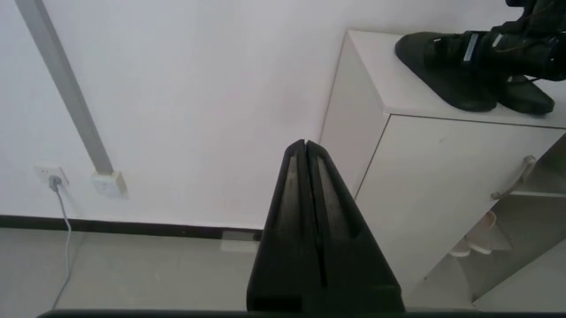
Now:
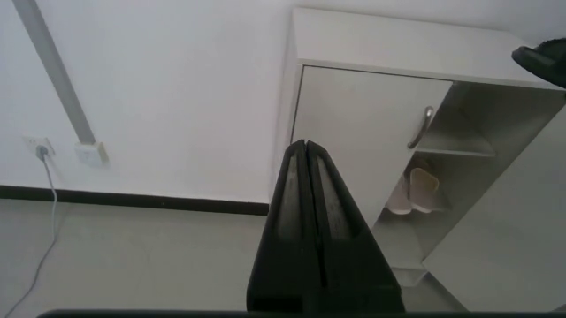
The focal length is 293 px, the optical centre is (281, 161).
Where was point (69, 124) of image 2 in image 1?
[85, 155]
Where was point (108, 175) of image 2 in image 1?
[126, 204]
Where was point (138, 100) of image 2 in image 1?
[162, 129]
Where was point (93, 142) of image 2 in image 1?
[111, 172]
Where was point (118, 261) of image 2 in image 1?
[138, 300]
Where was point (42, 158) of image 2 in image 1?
[56, 189]
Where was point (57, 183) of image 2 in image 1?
[70, 213]
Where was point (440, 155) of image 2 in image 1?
hidden
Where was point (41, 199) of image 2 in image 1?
[53, 228]
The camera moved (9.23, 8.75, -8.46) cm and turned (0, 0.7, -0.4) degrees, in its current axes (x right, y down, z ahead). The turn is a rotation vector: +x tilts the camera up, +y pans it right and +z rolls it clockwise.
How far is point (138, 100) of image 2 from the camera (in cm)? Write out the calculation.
Match in image 1: (162, 129)
Lens distortion: small
Corrected for the turn = (162, 129) rotated by (0, -0.7, 0.4) degrees = (158, 128)
Disparity in y = 128 - 100 = 28 px
Pixels from centre = 128 - 161 = -33 px
Depth = (focal length * move down - pixels from centre * move ahead) / disparity = (293 * 8.75 - (-33) * (-8.46)) / 28 = (2563.75 - 279.18) / 28 = 2284.57 / 28 = 81.6 cm
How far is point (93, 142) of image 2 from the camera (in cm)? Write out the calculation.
Match in image 1: (111, 172)
Lens distortion: small
Corrected for the turn = (111, 172) rotated by (0, -0.7, 0.4) degrees = (106, 171)
Disparity in y = 171 - 142 = 29 px
Pixels from centre = 171 - 161 = 10 px
Depth = (focal length * move down - pixels from centre * move ahead) / disparity = (293 * 8.75 - 10 * (-8.46)) / 29 = (2563.75 - (-84.6)) / 29 = 2648.35 / 29 = 91.3 cm
